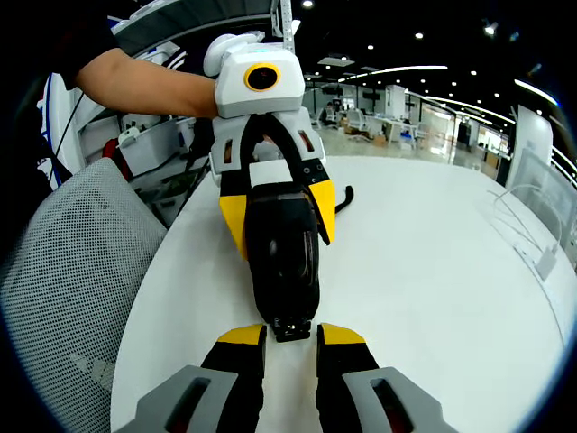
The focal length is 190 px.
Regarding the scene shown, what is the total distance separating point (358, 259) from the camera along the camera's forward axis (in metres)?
0.18

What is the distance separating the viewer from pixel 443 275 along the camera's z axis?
152 millimetres

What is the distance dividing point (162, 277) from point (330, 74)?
18.895 ft

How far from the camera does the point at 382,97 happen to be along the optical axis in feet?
12.30

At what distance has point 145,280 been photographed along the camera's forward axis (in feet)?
0.56

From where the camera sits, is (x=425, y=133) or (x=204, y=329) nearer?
(x=204, y=329)

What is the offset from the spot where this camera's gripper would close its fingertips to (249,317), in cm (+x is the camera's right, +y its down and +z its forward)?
(-3.7, 0.8, 1.5)

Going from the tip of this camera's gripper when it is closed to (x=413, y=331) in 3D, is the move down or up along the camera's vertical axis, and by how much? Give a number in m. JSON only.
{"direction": "down", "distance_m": 0.019}

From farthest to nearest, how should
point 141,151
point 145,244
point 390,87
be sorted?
point 390,87, point 141,151, point 145,244

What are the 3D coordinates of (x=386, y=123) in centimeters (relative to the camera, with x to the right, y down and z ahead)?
(213.6, -240.2, 338.8)

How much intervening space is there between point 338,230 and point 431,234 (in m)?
0.13

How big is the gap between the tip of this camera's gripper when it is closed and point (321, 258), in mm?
76

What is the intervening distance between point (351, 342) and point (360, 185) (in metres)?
0.30

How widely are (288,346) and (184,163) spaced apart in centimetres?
104.9

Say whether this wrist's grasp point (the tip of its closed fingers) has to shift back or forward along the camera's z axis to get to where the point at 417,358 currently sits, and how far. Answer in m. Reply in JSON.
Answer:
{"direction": "back", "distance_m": 0.031}

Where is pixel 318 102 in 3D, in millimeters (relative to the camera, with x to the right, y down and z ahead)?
(762, -3489, 4314)

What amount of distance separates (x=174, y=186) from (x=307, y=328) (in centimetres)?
156.1

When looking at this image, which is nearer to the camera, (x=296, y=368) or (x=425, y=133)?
(x=296, y=368)

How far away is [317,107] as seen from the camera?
172.97 inches

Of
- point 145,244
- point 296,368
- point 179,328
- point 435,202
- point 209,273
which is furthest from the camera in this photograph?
point 435,202

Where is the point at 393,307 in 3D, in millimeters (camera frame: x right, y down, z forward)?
(87, 64, 135)

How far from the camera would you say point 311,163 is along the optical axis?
149 millimetres

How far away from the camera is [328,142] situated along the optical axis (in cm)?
355.4

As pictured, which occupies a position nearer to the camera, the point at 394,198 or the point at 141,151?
the point at 394,198

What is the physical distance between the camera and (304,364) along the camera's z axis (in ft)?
0.35

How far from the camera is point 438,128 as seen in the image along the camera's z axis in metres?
3.00

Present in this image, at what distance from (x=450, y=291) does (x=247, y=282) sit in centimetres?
20.4
